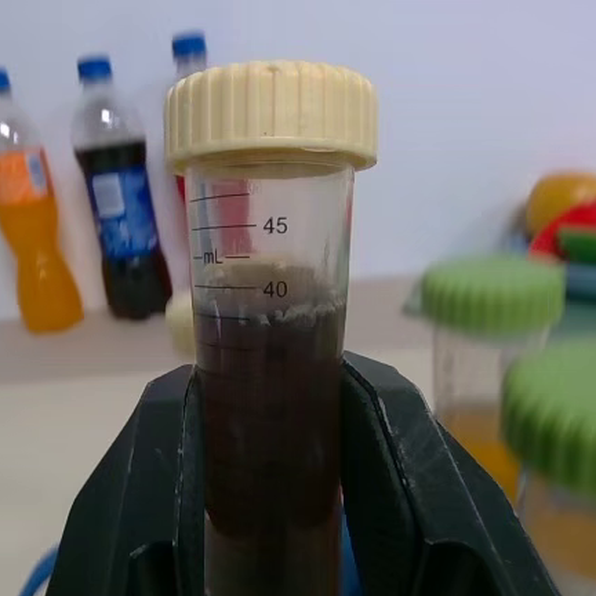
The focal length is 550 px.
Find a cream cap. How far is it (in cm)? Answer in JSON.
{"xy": [304, 112], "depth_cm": 7.1}
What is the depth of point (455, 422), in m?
0.154
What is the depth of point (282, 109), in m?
0.071
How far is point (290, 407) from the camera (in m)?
0.083
